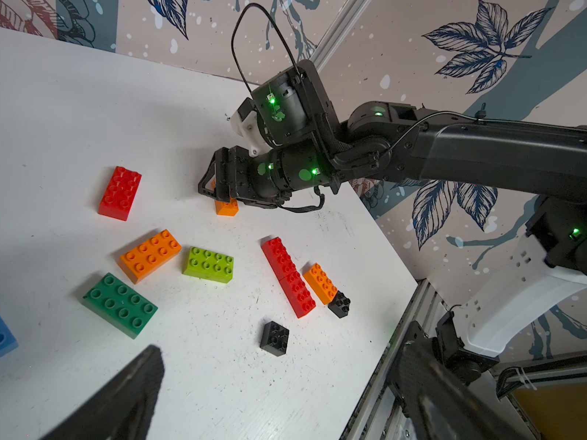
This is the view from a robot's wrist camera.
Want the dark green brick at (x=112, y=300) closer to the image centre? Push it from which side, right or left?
left

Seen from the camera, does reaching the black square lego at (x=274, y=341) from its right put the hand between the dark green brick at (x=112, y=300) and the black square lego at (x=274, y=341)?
no

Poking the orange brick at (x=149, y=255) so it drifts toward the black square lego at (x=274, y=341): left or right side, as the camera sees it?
left

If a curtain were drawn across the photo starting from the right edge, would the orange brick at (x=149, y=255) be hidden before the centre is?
no

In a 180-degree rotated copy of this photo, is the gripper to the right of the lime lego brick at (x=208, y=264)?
no

